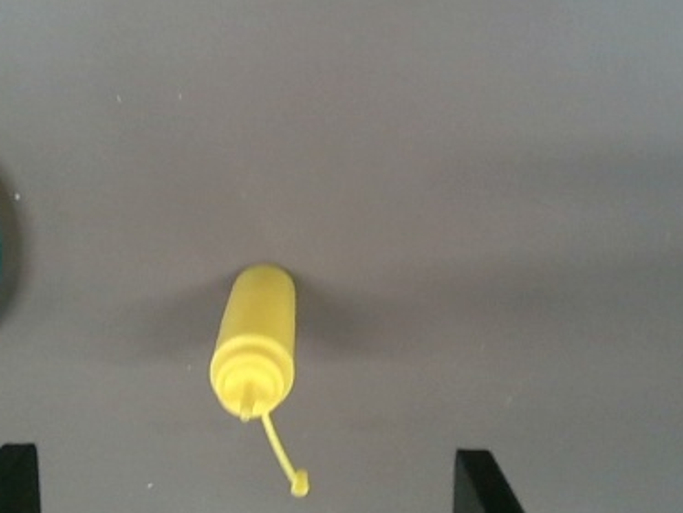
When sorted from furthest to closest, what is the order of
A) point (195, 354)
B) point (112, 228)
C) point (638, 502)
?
point (638, 502), point (195, 354), point (112, 228)

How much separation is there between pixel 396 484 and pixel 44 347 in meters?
0.300

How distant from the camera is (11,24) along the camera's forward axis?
0.462 meters

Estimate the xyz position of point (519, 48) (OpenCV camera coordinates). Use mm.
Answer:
(121, -143, 484)

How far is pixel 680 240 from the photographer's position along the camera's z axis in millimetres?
534

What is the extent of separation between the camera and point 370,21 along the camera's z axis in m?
0.473

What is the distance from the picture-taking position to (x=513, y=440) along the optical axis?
58.0cm

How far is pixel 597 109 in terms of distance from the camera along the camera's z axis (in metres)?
0.500

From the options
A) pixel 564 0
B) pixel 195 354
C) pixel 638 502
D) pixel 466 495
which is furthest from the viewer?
pixel 638 502

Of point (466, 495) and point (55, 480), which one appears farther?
point (55, 480)

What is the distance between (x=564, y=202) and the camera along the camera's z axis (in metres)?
0.520

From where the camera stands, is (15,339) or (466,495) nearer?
(466,495)

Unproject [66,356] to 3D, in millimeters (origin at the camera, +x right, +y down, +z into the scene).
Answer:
(-213, 77, 542)

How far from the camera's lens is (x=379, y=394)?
1.844 feet

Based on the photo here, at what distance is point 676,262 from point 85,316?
0.444 meters

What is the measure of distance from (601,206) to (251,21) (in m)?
0.282

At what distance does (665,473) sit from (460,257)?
255 mm

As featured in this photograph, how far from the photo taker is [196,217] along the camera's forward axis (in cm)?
51.1

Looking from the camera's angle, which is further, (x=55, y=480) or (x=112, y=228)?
(x=55, y=480)

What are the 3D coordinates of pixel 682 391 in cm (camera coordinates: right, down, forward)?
(26.4, 10.4, 57.4)

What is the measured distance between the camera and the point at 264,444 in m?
0.574

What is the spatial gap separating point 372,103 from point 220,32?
0.116m

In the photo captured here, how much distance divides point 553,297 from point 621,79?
164 millimetres
